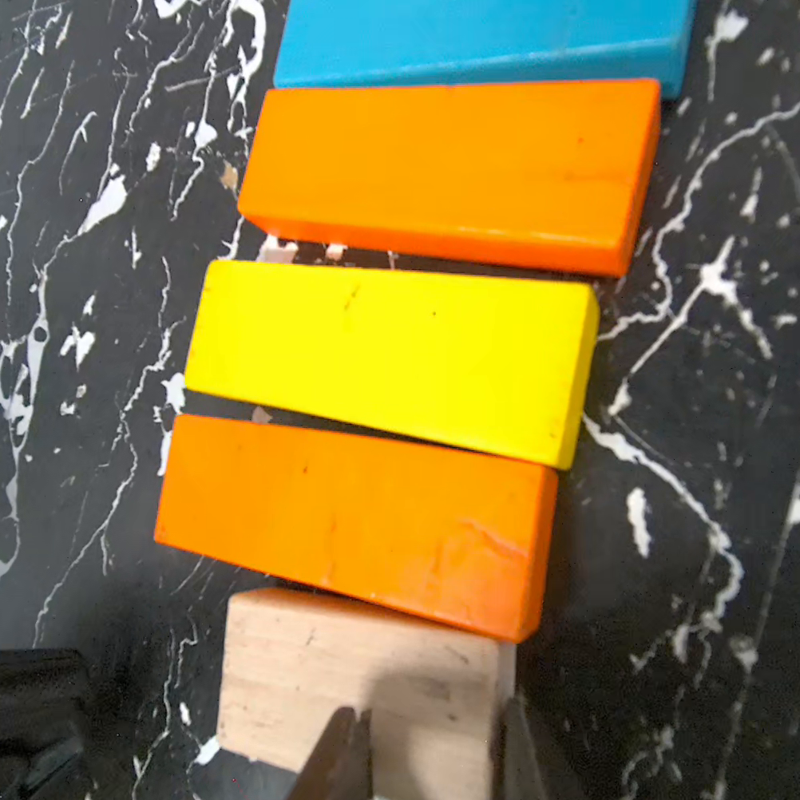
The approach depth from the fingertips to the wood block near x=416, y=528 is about 0.6 in.
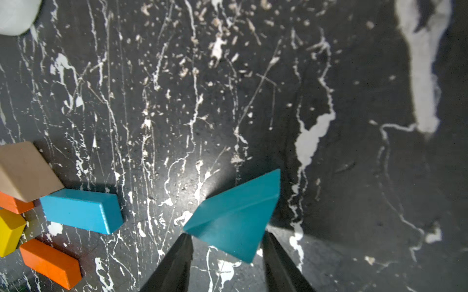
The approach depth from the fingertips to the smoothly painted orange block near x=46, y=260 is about 2.1 in.
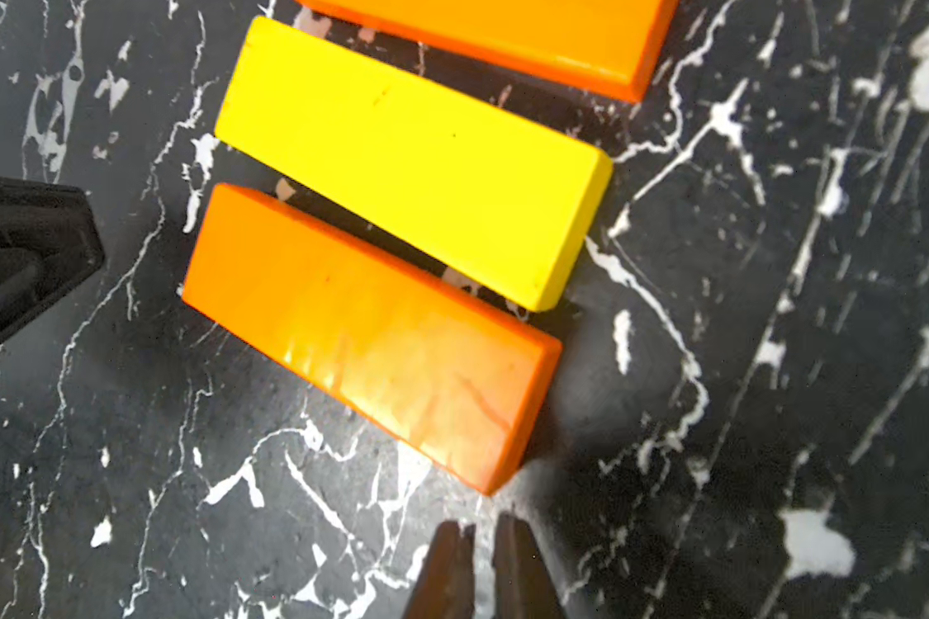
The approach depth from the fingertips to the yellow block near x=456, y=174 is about 1.4 in.
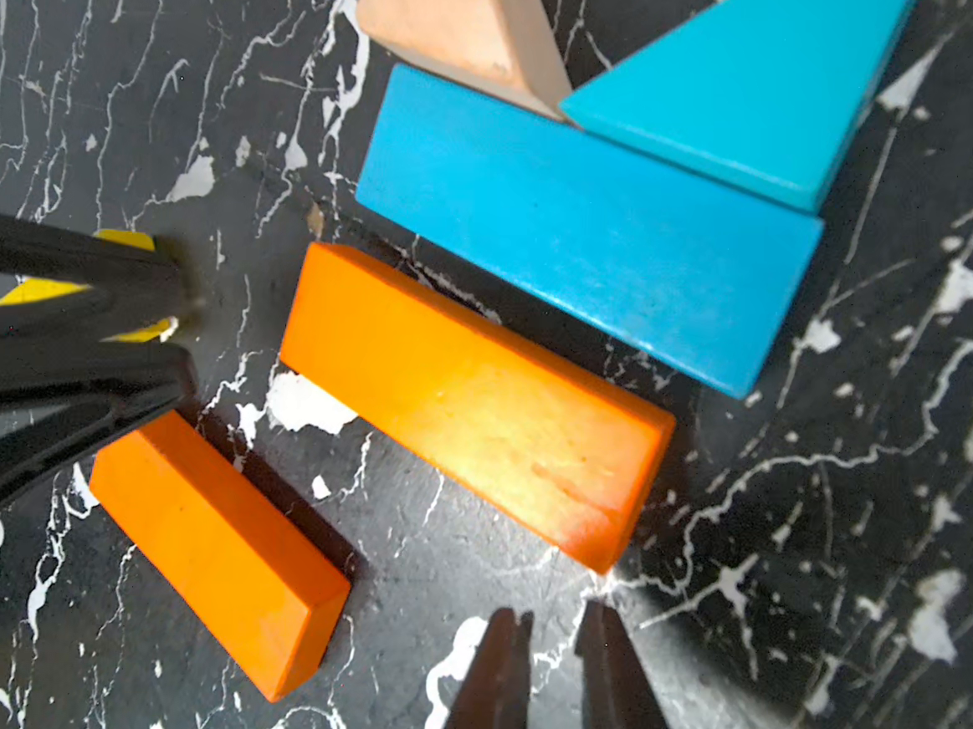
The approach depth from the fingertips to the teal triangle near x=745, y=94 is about 0.7 in.
